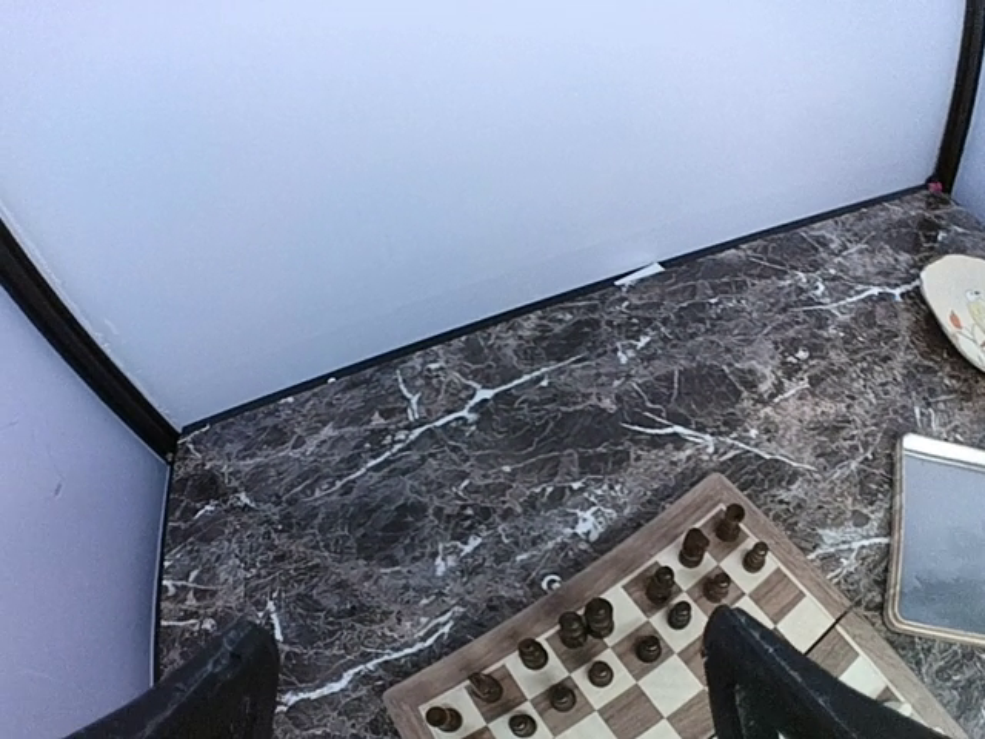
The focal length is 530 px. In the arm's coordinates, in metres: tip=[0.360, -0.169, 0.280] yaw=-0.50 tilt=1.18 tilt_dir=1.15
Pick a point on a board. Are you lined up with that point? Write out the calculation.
Board: pixel (657, 699)
Spot straight below the gripper: (567, 734)
Error right in the picture ≈ 0.058 m
Error up in the picture ≈ 0.013 m
Picture right, in the arm's axes = (cos(yaw), sin(yaw)) = (cos(-0.50), sin(-0.50)) = (0.878, -0.479)
Picture up, in the arm's axes = (-sin(yaw), cos(yaw)) = (0.479, 0.878)
Move = error right × picture right + error up × picture up = 0.058 × (0.878, -0.479) + 0.013 × (0.479, 0.878) = (0.057, -0.016) m
Target = tip + move = (0.360, -0.169) + (0.057, -0.016) = (0.417, -0.185) m
Length of the move = √(0.057² + (-0.016)²) = 0.059 m
Lined up (within 0.02 m)? 0.059 ≥ 0.02, so no
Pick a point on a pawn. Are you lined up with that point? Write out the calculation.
Pawn: pixel (447, 719)
Spot straight below the gripper: (567, 734)
Error right in the picture ≈ -0.069 m
Error up in the picture ≈ 0.009 m
Picture right, in the arm's axes = (cos(yaw), sin(yaw)) = (cos(-0.50), sin(-0.50)) = (0.878, -0.479)
Picture up, in the arm's axes = (-sin(yaw), cos(yaw)) = (0.479, 0.878)
Move = error right × picture right + error up × picture up = -0.069 × (0.878, -0.479) + 0.009 × (0.479, 0.878) = (-0.056, 0.041) m
Target = tip + move = (0.360, -0.169) + (-0.056, 0.041) = (0.304, -0.128) m
Length of the move = √((-0.056)² + 0.041²) = 0.069 m
Lined up (within 0.02 m)? 0.069 ≥ 0.02, so no
